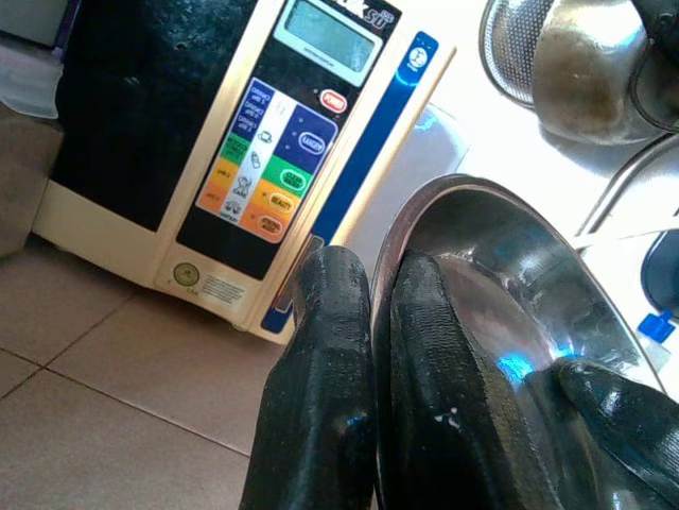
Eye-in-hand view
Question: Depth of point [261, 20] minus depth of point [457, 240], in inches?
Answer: 4 inches

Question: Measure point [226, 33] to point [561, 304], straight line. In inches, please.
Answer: 10 inches

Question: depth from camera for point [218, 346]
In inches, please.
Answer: 14 inches

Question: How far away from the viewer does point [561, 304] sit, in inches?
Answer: 8 inches

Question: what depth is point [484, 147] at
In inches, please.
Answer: 19 inches

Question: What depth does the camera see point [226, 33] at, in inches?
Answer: 11 inches

